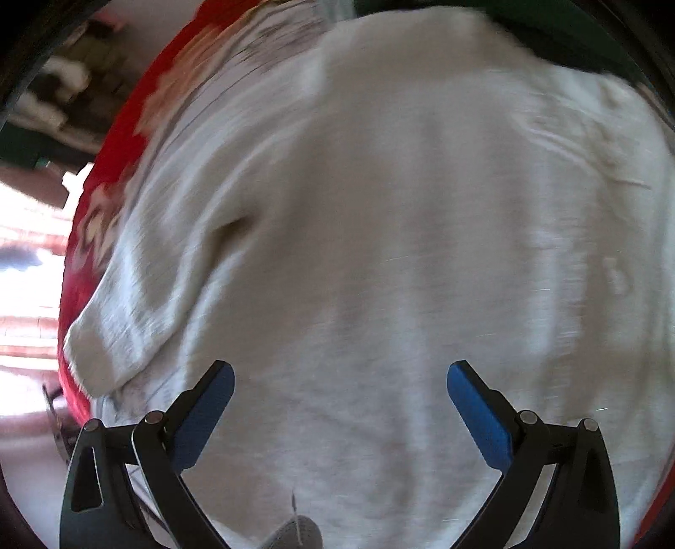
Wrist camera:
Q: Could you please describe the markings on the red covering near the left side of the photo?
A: It has pale, beige-pink markings that look like a floral or swirling design.
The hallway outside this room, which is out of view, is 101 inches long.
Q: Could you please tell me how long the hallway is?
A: The hallway is 101 inches long.
Q: In this picture, how far from the camera is the large fuzzy white sweater near x=379, y=236 (millimeters)? A rough figure will do. Tell me briefly.
A: Close to 158 mm.
Q: Please identify which of the spot at pixel x=273, y=240 and the spot at pixel x=419, y=350 is nearest the camera. Tell me briefly.
A: The spot at pixel x=419, y=350 is in front.
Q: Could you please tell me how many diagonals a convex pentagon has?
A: A convex pentagon has five diagonals.
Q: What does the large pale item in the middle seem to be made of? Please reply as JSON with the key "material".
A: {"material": "fabric"}
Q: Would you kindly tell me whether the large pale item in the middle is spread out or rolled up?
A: Spread out, with some wrinkles
